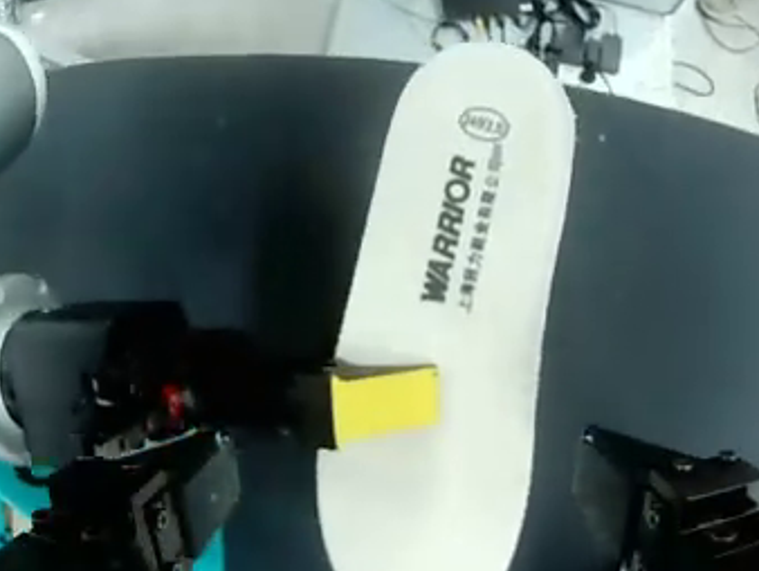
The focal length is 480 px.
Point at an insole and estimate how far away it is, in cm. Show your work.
Position in the image: (445, 324)
Edge pixels: (344, 319), (539, 352)
Size in the image = √((539 − 344)² + (352 − 319)²) = 198 px
Actual size ≈ 7.0 cm
Depth = focal length × actual size ÷ size in the image = 480 × 7.0 ÷ 198 = 17.0 cm
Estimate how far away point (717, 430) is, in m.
0.302
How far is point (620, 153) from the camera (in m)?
0.311
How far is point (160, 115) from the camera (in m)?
0.370
